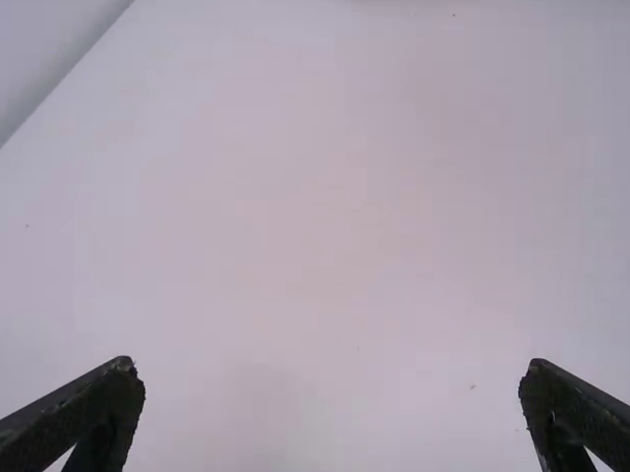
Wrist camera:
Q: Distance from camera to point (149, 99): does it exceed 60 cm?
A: no
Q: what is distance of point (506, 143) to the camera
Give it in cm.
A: around 25.2 cm
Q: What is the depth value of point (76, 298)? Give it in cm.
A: around 24.7 cm
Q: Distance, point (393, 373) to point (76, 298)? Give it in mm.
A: around 196 mm
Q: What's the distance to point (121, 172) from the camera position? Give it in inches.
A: around 12.1 in
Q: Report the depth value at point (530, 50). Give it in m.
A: around 0.299 m
